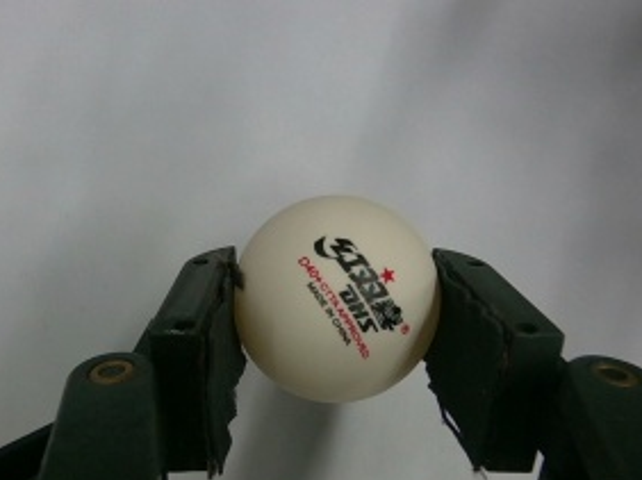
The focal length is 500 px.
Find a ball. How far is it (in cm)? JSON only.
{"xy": [335, 305], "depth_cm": 7.0}
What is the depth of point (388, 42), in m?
0.164
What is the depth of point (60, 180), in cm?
14.5
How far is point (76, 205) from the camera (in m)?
0.144
